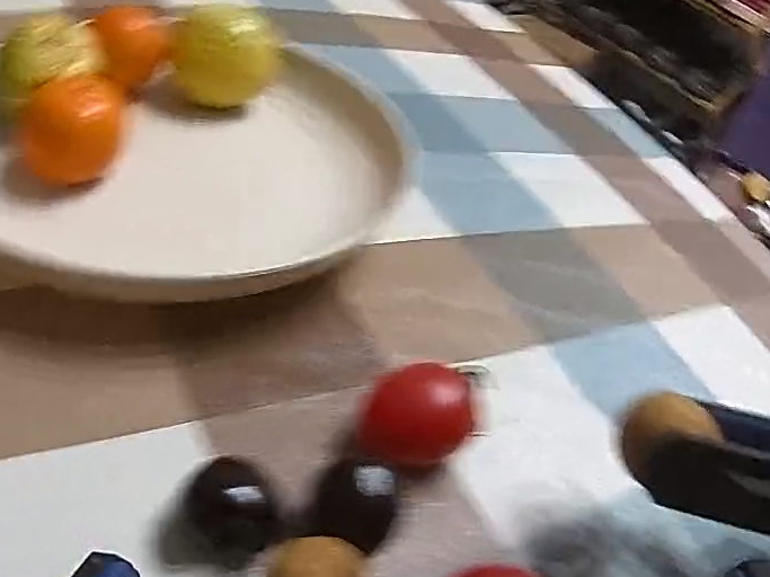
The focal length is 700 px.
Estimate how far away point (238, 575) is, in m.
0.177
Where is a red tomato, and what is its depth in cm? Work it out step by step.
Pixel: (418, 414)
Edges: (360, 415), (475, 415)
Span in the image = 475 - 360 = 115 px
Physical span ≈ 3.5 cm
Distance = focal length · physical span / span in the image = 700 · 3.5 / 115 = 21.3 cm
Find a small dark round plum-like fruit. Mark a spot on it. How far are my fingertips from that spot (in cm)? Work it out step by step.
Where the fingertips would meet: pixel (429, 546), depth ≈ 13.1 cm
Small dark round plum-like fruit: pixel (355, 506), depth ≈ 18.0 cm
Ahead = object depth - fingertip depth = 18.0 - 13.1 = 4.9 cm
Right of the fingertips ≈ -1.9 cm
Down from the fingertips ≈ 0.3 cm
Straight-line distance = √(ahead² + right² + down²) = √(4.9² + (-1.9)² + 0.3²) = 5.3 cm
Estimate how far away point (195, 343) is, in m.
0.226
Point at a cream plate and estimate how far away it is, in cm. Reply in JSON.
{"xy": [211, 205], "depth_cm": 26.9}
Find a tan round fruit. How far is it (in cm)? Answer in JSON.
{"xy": [662, 414], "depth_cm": 17.6}
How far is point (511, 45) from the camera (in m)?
0.575
